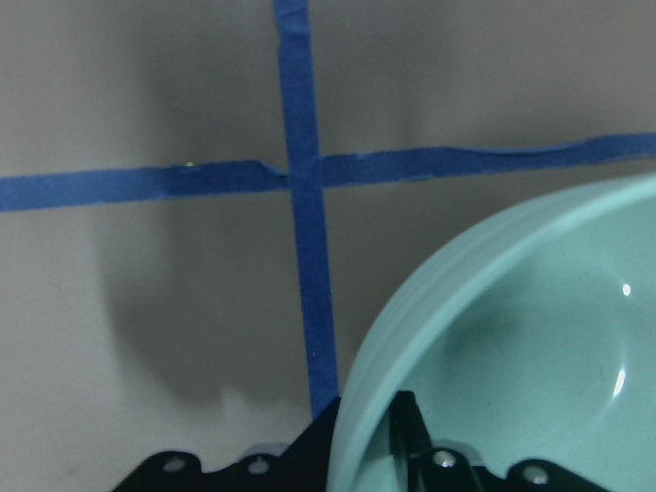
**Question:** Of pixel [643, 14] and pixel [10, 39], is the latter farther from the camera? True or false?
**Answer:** false

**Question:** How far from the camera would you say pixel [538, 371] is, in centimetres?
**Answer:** 15.8 centimeters

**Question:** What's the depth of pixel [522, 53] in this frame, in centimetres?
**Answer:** 15.2 centimeters

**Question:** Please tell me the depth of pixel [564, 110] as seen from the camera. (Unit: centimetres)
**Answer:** 15.7 centimeters

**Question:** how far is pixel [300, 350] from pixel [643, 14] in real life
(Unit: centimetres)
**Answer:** 15.6 centimeters

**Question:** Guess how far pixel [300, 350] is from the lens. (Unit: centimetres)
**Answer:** 15.9 centimeters

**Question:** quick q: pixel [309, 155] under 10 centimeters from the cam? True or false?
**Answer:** false

